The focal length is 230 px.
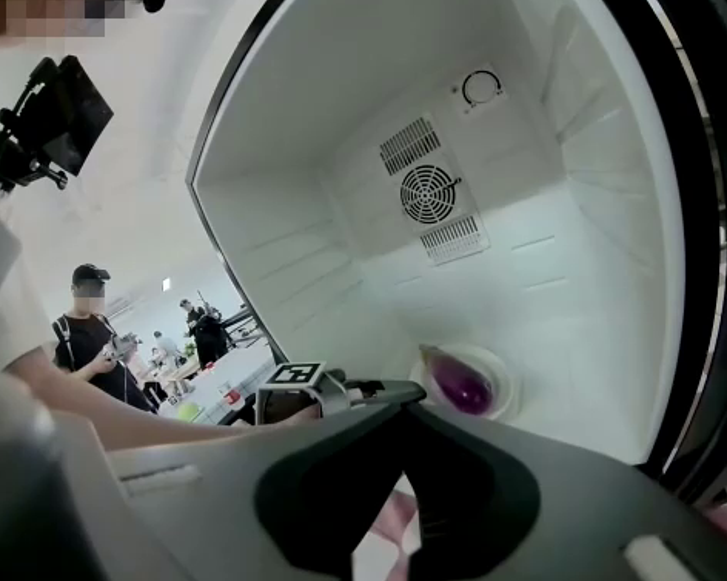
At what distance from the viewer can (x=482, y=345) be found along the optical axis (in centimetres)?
35.1

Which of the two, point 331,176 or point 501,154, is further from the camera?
point 331,176

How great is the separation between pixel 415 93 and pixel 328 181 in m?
0.201

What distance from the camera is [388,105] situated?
0.256 meters

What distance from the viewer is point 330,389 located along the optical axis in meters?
0.234

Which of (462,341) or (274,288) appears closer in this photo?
(274,288)

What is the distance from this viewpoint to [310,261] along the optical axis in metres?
0.368

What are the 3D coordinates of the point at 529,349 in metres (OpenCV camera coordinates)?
(0.251, 0.091, 0.294)

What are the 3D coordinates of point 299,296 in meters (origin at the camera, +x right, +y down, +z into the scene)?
(-0.094, 0.009, 0.344)

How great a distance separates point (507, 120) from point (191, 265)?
5.097 m

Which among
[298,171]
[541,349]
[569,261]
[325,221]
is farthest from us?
[325,221]

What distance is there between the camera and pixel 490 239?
27.9 cm

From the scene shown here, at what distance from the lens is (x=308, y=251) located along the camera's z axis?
0.368m

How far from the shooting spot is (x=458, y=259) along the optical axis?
320 mm

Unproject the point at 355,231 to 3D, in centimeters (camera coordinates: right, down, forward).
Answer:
(-1.6, -10.4, 41.3)

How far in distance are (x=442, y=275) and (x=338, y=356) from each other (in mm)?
210

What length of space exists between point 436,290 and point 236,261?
295 mm

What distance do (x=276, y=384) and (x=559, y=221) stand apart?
14.96 inches

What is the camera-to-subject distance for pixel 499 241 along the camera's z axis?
272 mm

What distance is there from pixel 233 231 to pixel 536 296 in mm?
419

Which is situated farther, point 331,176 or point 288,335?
point 331,176

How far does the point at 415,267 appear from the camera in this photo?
37.1 cm

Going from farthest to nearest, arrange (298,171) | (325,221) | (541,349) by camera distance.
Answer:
(325,221) → (298,171) → (541,349)
